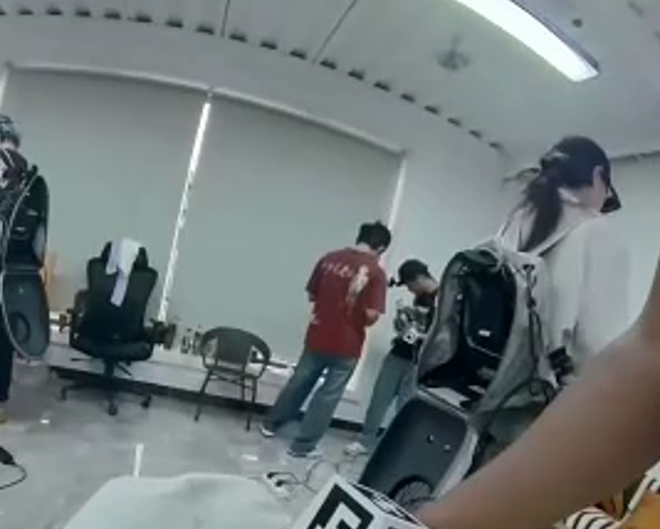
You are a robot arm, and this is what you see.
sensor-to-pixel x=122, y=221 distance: 272 cm
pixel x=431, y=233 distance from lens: 353 cm
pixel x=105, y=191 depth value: 268 cm
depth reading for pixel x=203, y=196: 295 cm
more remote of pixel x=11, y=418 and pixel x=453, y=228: Pixel x=453, y=228
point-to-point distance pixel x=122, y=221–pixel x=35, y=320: 147 cm
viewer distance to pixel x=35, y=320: 139 cm
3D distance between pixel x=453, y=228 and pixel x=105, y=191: 293 cm
